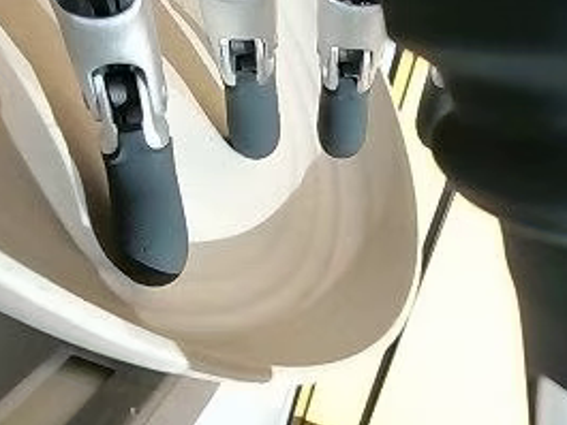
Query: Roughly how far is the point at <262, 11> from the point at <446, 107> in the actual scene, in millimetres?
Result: 105 mm
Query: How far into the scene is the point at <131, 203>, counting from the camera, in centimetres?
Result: 14.5 cm
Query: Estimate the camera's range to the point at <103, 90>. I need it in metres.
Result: 0.130 m
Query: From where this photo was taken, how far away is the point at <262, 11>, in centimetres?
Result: 16.6 cm
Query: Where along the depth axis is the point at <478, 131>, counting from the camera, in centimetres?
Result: 6.2 cm
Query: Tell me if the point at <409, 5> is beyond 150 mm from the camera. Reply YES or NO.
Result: NO
